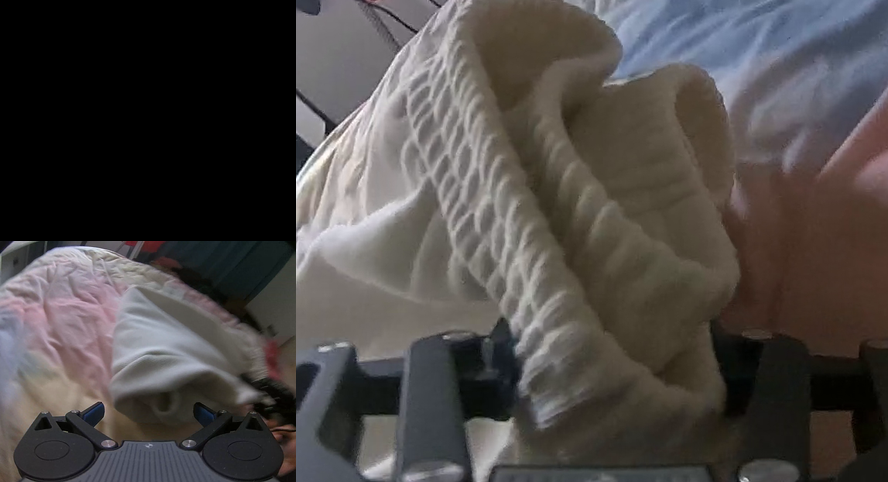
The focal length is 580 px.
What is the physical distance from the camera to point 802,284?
175mm

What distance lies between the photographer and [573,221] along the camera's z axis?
0.10m

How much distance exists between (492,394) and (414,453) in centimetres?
3.2

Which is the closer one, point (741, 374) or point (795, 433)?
point (795, 433)

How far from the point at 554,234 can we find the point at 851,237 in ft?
0.35

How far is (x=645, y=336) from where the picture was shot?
0.323 feet

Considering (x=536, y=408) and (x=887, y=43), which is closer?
(x=536, y=408)

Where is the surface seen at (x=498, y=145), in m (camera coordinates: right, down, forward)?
(-0.018, -0.018, 0.110)

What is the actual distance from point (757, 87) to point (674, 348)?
6.35 inches

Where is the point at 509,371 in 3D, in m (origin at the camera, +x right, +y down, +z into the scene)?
(-0.014, 0.023, 0.098)

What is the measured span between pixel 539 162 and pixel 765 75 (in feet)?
0.50

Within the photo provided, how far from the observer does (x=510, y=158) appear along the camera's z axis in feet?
0.36

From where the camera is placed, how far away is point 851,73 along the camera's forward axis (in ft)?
0.64

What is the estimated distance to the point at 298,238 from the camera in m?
0.61

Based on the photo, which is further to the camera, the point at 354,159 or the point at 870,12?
the point at 354,159

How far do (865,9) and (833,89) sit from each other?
0.150ft

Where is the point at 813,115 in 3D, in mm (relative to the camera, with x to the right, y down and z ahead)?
(83, -46, 201)

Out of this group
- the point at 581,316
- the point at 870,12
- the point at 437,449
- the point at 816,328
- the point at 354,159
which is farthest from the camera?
the point at 354,159

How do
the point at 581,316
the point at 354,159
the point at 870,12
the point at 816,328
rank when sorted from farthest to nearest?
the point at 354,159, the point at 870,12, the point at 816,328, the point at 581,316

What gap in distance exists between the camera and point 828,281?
0.554 feet

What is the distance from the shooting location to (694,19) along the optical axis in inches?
11.64

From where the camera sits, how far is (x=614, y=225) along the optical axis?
10.2 cm

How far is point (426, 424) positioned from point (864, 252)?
14.0 cm
